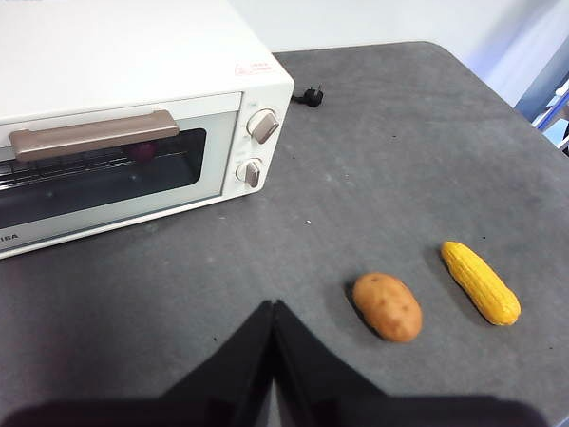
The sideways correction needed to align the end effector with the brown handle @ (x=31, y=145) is 19 cm to the left.
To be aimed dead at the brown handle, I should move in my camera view up.
